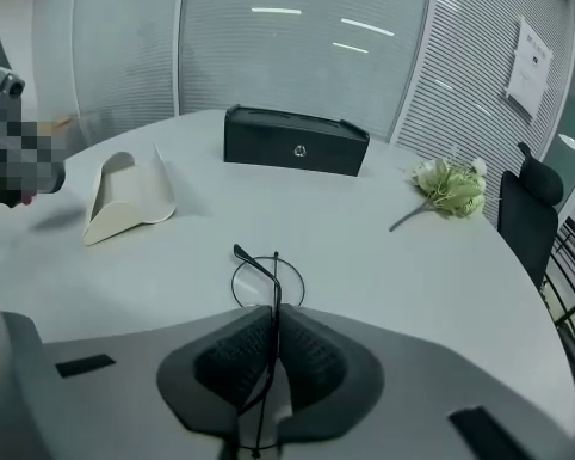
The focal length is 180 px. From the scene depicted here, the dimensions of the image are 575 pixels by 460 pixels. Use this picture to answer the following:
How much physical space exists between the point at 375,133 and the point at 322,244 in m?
0.828

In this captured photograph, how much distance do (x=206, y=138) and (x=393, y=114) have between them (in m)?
0.808

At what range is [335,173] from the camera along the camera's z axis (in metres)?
0.324

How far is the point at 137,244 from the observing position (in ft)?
0.445

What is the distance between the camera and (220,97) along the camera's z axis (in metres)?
0.723

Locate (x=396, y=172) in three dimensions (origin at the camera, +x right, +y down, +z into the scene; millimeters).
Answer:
(283, -142, 418)

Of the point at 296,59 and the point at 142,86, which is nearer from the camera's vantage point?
the point at 296,59

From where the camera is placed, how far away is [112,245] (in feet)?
0.413

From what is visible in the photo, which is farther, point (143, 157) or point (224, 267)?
point (143, 157)

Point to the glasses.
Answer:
[278, 282]

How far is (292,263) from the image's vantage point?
0.158 meters

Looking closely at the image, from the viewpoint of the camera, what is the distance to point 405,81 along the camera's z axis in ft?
1.899

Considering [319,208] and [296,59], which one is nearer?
[319,208]

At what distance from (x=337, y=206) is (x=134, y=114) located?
1.379m

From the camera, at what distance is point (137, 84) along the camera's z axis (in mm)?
673

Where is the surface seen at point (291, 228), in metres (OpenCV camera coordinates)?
(0.005, -0.001, 0.191)

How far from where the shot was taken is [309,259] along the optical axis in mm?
165

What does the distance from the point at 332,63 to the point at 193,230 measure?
86.7 centimetres
